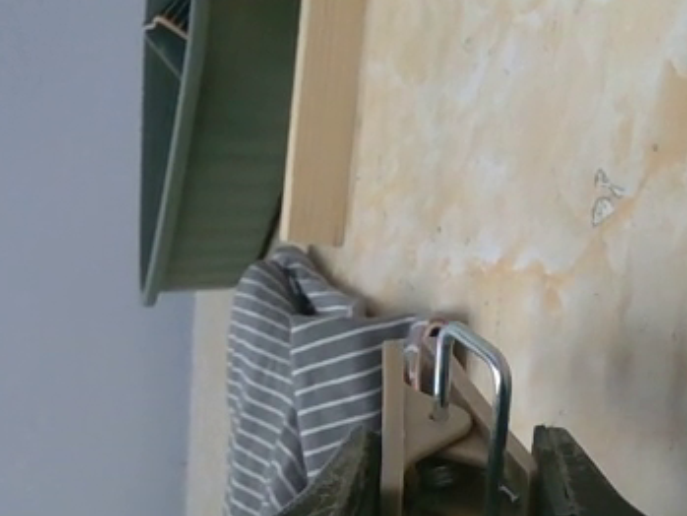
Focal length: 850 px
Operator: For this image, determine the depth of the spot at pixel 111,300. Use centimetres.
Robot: ~82.8cm.
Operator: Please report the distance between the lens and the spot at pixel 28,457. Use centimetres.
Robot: ~78.7cm.
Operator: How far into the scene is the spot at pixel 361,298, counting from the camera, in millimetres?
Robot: ~331mm.
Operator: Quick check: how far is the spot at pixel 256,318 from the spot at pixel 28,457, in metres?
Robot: ~0.505m.
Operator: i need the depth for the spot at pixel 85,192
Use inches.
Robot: ~33.0in.
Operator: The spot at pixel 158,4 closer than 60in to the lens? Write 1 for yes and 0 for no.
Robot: 1
